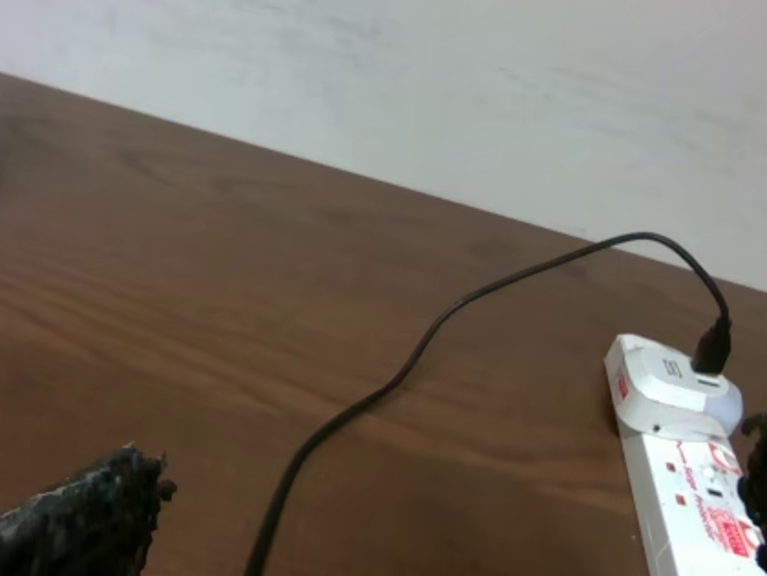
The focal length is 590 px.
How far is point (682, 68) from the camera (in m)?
0.53
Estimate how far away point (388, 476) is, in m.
0.29
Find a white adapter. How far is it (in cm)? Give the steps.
Position in the image: (678, 406)
Edges: (630, 485), (736, 463)
Apparent span = sqrt((736 - 630)^2 + (485 - 463)^2) = 108 px
Real span: about 5.8 cm
Depth = focal length * real span / apparent span = 590 * 5.8 / 108 = 31.7 cm
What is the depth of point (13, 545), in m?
0.07
